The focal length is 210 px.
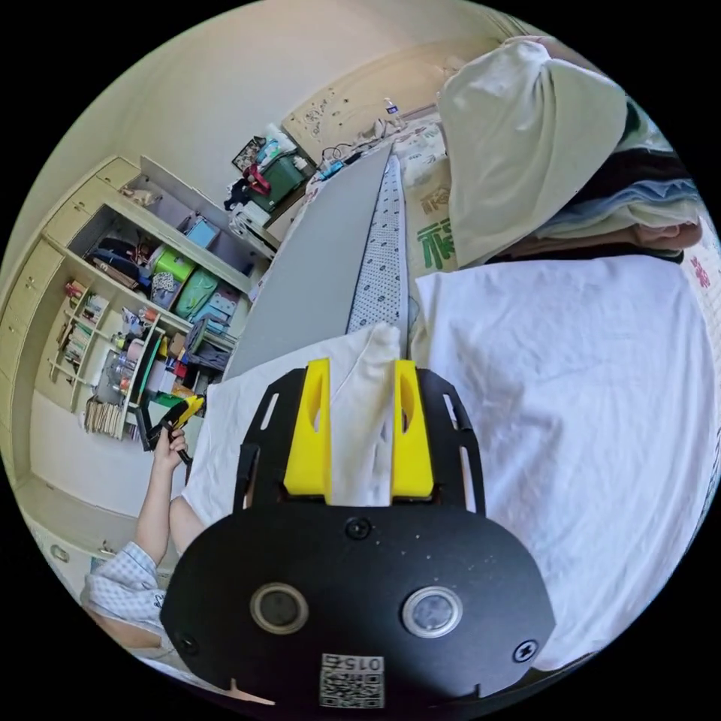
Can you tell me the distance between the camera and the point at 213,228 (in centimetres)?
207.9

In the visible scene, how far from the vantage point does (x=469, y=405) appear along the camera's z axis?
164 millimetres

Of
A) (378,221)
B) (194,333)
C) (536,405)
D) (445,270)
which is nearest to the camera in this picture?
(536,405)

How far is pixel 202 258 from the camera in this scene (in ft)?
6.131

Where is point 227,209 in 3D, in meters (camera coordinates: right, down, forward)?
(-1.422, -1.677, 1.580)

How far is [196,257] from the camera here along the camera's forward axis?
1.799m

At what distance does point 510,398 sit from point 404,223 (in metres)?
0.411

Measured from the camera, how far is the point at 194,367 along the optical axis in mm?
2236

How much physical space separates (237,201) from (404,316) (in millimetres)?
2420

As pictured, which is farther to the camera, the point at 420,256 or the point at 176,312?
the point at 176,312

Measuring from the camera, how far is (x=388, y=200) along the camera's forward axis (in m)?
0.461

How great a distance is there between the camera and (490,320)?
16.2 centimetres

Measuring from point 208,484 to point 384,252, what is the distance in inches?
26.34

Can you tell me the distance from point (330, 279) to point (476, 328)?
0.361 m

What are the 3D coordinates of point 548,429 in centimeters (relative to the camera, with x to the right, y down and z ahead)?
(12.9, 4.1, 11.2)

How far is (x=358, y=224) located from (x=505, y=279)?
0.465m

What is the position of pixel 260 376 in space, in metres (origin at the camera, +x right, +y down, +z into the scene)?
(-0.217, 0.013, 0.415)

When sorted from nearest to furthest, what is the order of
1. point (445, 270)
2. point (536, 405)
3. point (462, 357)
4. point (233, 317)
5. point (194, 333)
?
point (536, 405)
point (462, 357)
point (445, 270)
point (194, 333)
point (233, 317)

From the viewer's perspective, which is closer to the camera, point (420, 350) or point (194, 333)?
point (420, 350)

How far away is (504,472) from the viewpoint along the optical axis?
12.8 cm

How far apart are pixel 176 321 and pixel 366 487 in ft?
8.840

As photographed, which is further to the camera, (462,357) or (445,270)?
(445,270)

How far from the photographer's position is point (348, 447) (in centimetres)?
24.2
